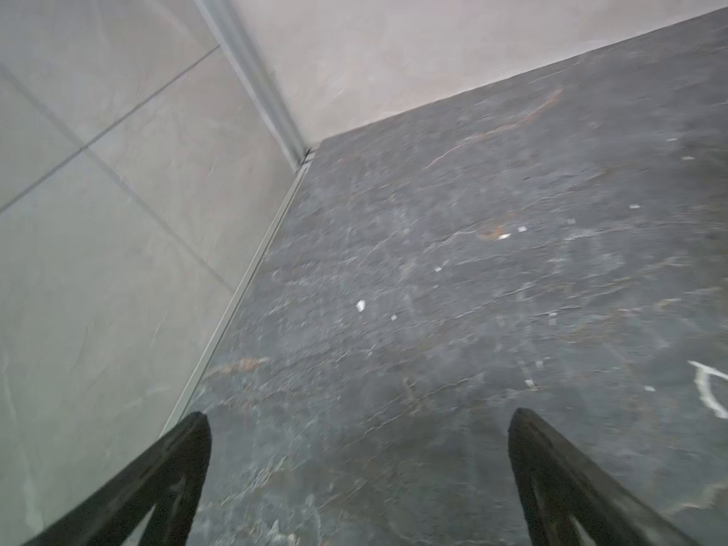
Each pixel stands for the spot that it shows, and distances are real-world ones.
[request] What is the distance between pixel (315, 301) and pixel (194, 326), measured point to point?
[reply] About 18.9 cm, straight-line.
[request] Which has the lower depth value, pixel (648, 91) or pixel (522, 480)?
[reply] pixel (522, 480)
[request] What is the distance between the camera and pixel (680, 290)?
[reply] Its depth is about 18.1 cm.
